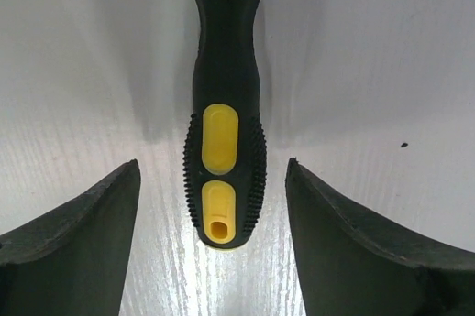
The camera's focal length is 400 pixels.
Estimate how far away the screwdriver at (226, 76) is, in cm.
12.7
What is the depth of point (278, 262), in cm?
19.2
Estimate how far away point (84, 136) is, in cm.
16.1
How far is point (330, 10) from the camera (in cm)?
13.4
